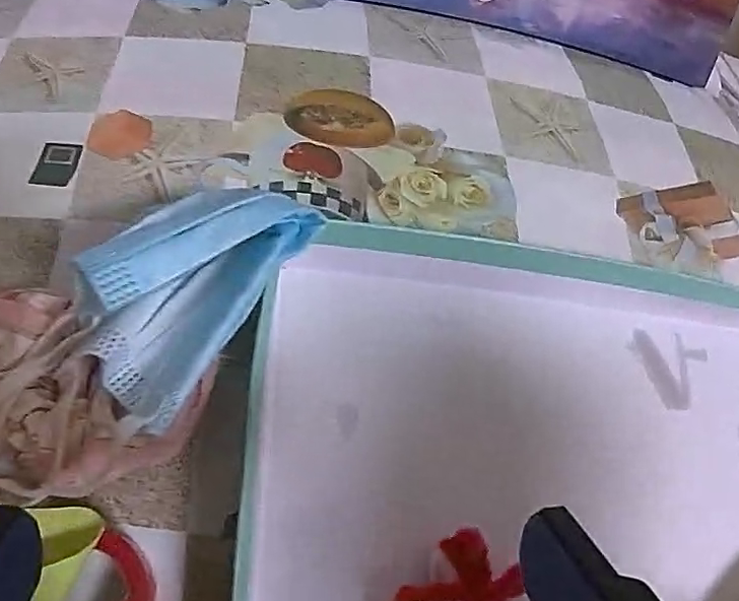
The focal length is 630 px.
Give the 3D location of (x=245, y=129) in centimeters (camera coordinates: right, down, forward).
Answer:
(-5.6, -8.0, 28.0)

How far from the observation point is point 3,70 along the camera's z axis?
0.272 meters

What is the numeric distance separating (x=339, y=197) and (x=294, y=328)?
0.069m

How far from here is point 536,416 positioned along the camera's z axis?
0.782ft

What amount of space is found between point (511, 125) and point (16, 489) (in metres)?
0.287

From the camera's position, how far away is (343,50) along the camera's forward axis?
1.056 feet

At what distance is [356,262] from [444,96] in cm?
12.8

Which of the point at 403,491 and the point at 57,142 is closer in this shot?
the point at 403,491

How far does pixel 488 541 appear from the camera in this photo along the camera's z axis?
210 millimetres

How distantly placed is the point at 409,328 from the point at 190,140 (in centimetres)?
13.1

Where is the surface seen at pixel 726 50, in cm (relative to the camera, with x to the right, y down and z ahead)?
(31.8, -21.9, 45.0)

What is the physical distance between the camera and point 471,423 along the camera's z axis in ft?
0.757

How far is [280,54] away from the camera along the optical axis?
310 mm

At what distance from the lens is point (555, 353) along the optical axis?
25.4cm

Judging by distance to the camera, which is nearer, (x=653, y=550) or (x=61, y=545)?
(x=61, y=545)

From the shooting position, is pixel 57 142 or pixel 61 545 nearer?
pixel 61 545

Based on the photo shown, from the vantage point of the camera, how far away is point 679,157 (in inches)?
13.47

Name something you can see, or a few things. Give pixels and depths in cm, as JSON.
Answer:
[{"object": "beige cloth", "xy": [47, 396], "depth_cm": 18.1}]
